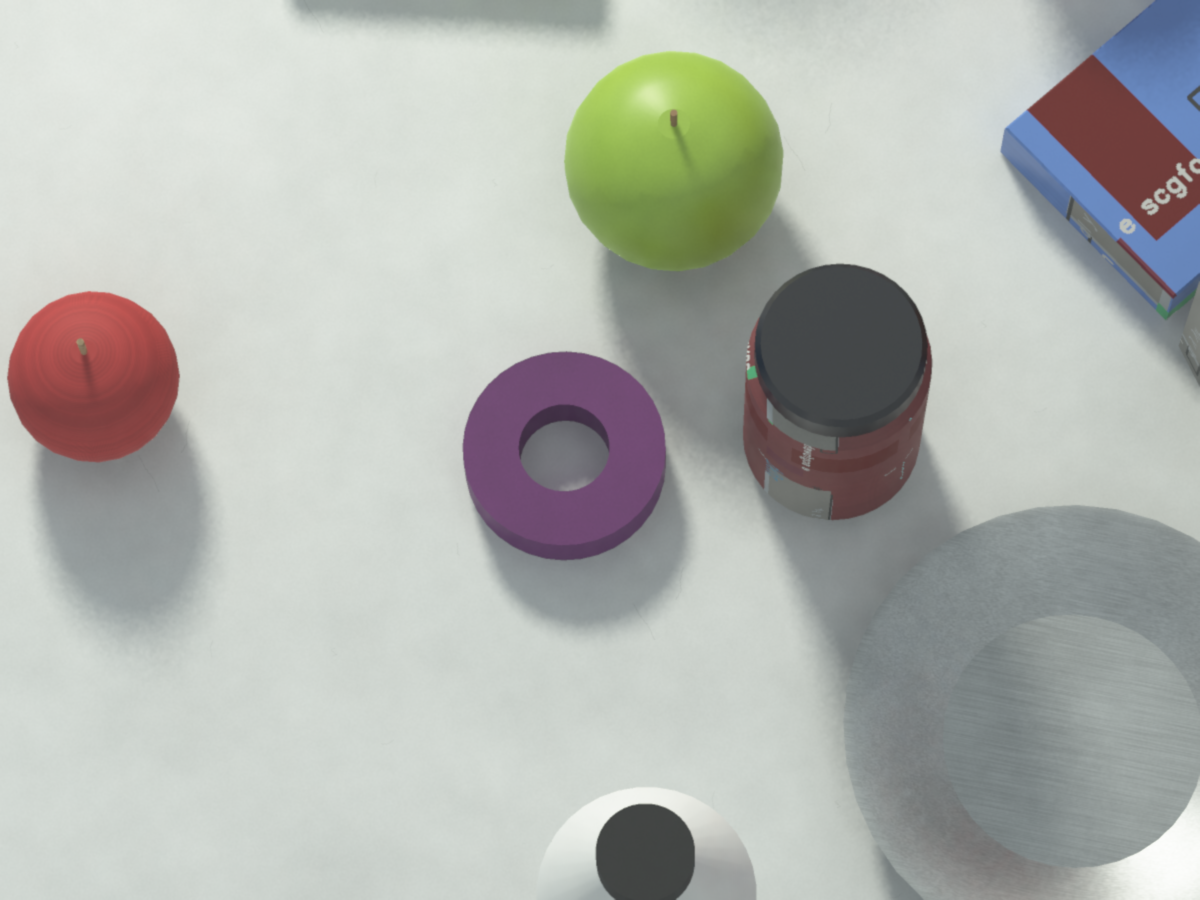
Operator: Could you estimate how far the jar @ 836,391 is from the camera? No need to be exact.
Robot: 1.5 metres.
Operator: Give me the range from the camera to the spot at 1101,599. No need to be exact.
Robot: 1.6 metres.
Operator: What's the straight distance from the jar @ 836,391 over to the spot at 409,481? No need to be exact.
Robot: 0.2 metres.
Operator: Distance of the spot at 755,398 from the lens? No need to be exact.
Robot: 1.5 metres.
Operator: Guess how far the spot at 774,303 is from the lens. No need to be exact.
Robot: 1.5 metres.
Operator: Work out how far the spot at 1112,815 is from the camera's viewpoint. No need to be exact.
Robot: 1.6 metres.
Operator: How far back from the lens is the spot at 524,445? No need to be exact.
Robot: 1.6 metres.
